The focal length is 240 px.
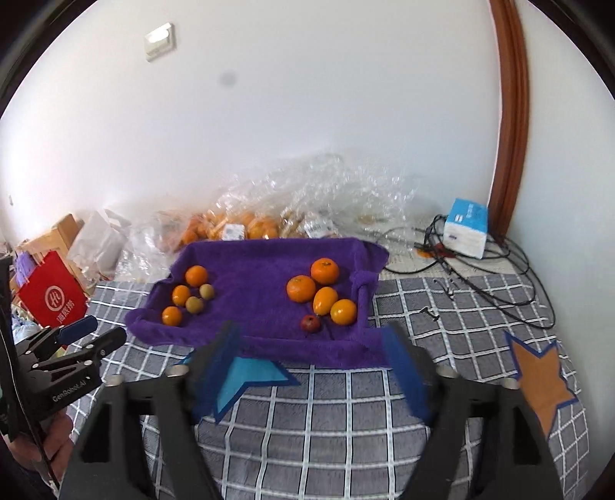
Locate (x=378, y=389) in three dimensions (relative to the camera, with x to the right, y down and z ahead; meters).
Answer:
(0.075, 0.142, 0.232)

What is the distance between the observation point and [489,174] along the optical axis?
1.447 feet

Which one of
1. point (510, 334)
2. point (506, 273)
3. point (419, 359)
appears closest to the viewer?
point (419, 359)

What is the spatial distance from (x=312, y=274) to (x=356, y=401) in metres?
0.194

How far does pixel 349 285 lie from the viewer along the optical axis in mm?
356

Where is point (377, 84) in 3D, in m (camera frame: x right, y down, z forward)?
(0.132, -0.358, 0.368)

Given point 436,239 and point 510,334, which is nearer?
point 510,334

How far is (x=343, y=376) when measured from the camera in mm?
252

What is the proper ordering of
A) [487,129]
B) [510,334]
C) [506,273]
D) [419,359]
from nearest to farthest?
[419,359], [510,334], [506,273], [487,129]

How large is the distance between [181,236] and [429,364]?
511 millimetres

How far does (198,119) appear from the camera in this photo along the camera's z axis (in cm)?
42.8

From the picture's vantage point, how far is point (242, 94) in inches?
15.58

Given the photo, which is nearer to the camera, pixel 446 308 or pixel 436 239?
pixel 446 308

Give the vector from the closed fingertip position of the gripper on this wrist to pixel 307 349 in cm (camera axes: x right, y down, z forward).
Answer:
(-0.7, 6.2, 12.4)

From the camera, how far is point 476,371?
0.713 ft

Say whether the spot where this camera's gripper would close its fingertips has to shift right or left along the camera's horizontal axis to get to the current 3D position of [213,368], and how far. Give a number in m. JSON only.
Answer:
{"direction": "left", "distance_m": 0.038}

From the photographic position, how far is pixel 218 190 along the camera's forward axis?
47.1cm

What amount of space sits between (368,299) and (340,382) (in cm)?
11.5

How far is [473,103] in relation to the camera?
0.348 metres

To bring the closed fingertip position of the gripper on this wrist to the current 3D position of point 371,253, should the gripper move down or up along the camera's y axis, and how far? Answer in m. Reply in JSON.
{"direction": "up", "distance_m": 0.051}

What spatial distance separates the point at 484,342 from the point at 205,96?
687mm

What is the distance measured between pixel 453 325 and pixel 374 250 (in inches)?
7.28

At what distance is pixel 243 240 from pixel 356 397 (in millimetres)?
327

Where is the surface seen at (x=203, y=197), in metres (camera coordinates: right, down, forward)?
(-0.280, -0.165, 0.552)

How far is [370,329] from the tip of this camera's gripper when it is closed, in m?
0.146

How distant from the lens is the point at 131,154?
47.1 cm
